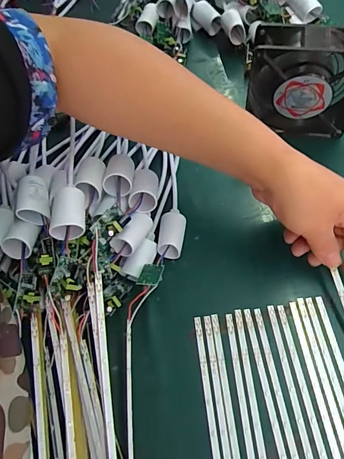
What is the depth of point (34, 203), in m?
0.329
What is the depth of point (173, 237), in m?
0.373
